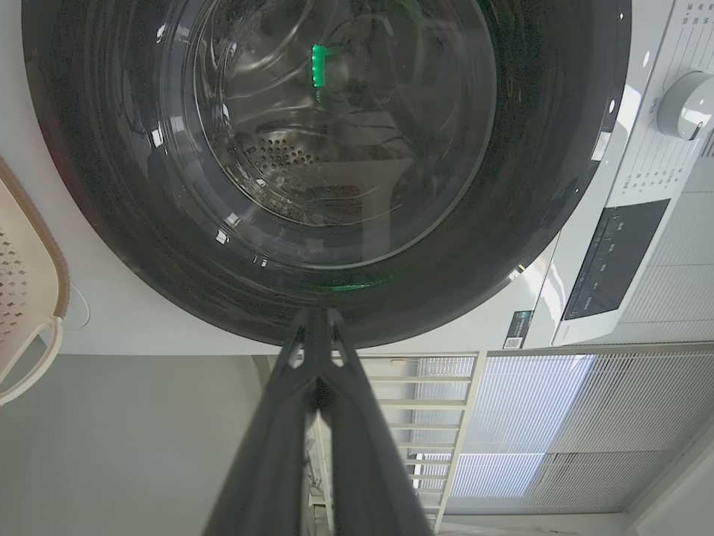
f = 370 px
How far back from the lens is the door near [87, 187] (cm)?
Looks like 30 centimetres.
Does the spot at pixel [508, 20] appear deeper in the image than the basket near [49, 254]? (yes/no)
no
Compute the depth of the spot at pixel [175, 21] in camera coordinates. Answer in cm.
Roughly 27 centimetres.
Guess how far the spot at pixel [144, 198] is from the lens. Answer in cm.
It's roughly 31 centimetres from the lens.
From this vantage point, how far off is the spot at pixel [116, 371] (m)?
Maybe 0.66 metres.
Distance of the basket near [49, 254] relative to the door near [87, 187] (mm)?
129 millimetres
